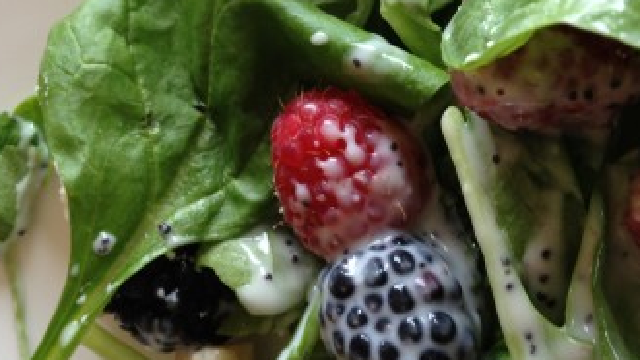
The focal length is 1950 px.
1. What depth does the camera see the green leaf at (183, 120) at (metres)? Answer in a sentence.
Its depth is about 0.282 meters.
2. How far off is the raspberry at (559, 82) from whoever took this picture (metres)? Tell me briefly.
Maybe 0.249 meters.
3. Need depth of the blackberry at (173, 304) from the camera. Use metres. Tell me briefly.
Depth: 0.276 meters.
4. How far does the spot at pixel (276, 97) lie from the point of view of this shot (metres)? Answer in a sentence.
The depth is 0.281 meters.
